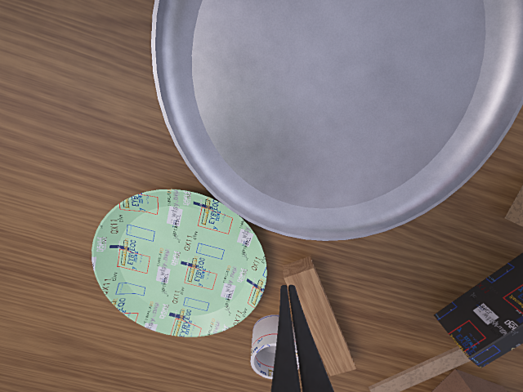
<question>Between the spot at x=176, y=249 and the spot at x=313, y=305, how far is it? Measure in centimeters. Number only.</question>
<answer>13</answer>
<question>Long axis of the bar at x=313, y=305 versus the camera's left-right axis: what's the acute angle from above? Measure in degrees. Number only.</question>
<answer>67</answer>
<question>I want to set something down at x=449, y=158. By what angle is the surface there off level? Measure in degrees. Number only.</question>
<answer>28</answer>
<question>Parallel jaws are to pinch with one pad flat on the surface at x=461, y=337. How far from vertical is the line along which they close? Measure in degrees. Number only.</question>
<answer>90</answer>
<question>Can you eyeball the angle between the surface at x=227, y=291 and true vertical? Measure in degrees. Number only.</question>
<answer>90</answer>
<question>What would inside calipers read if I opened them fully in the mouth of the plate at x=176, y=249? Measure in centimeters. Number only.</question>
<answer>14</answer>
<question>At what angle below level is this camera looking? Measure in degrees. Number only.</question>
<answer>70</answer>
